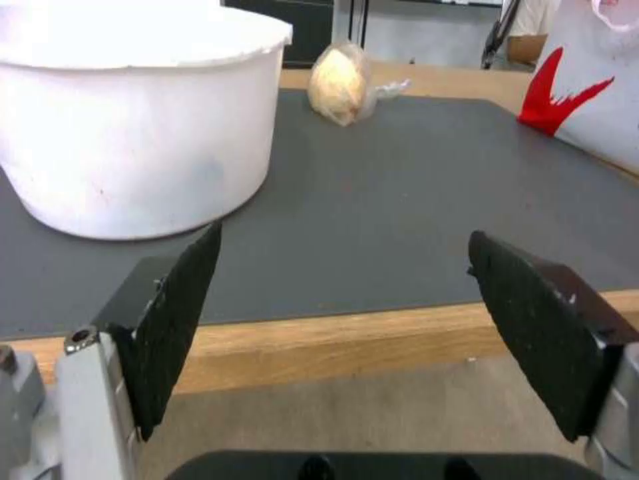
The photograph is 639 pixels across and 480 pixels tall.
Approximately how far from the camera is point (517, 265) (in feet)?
0.320

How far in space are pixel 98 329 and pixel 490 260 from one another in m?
0.116

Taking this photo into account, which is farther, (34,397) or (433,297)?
(433,297)

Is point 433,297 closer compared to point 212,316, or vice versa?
point 212,316

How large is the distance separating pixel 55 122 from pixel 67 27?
0.538ft

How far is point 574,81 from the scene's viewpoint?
404 millimetres

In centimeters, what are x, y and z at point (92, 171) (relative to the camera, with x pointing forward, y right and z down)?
(18.2, -12.7, -3.1)

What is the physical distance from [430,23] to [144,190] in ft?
10.751

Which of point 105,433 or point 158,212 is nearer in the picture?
point 105,433

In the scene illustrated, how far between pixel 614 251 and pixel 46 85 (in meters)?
0.397

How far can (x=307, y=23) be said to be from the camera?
59.8cm

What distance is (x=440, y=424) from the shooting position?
1001 millimetres

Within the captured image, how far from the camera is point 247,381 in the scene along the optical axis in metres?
0.185

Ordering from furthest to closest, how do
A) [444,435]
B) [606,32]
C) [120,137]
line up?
[444,435], [606,32], [120,137]

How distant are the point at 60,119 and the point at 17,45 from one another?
142 millimetres

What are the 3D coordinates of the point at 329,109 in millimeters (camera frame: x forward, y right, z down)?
(403, 15, -124)

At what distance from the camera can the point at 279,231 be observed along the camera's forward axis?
0.791 feet

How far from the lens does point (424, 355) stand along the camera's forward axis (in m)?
0.201

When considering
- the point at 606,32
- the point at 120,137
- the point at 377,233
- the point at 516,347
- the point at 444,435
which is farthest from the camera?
the point at 444,435

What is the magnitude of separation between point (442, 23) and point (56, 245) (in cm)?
335.3

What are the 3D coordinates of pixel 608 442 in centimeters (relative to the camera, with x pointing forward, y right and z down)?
(7.3, 6.6, 3.4)

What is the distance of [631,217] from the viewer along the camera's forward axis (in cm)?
30.9

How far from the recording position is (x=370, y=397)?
1.049 meters
